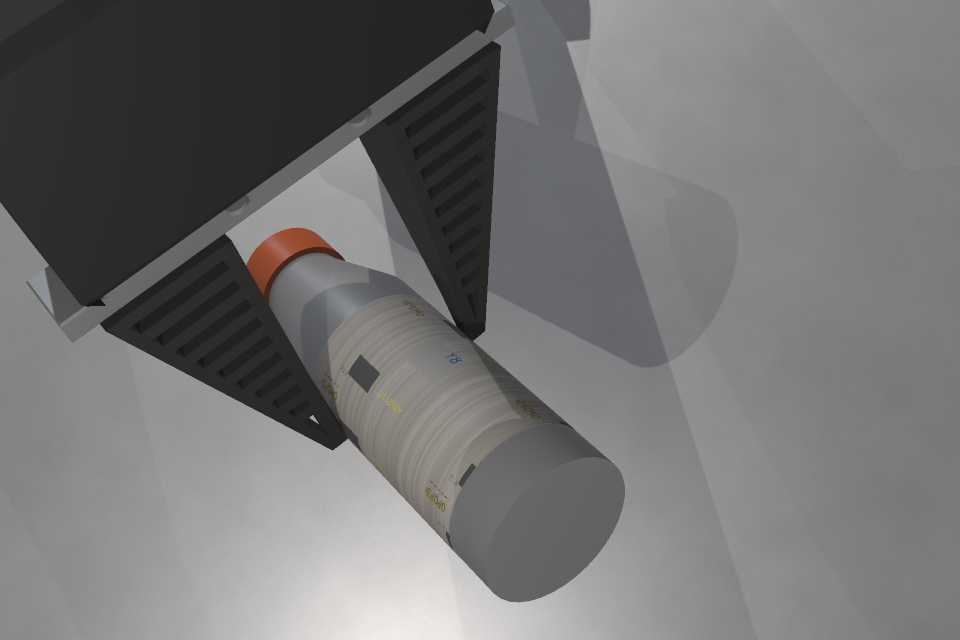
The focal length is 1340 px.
[INFO] 3D distance between point (328,445) and the bottle at (443,420): 0.044 metres
[INFO] true distance point (493,504) to point (551,488): 0.014 metres
[INFO] the bottle at (443,420) depth from viewpoint: 0.332 metres
[INFO] lens-to-point (551,488) distance: 0.316 metres
[INFO] more distant of point (493,504) / point (364,273): point (364,273)
[INFO] point (364,273)–point (369,617) distance: 0.239 metres
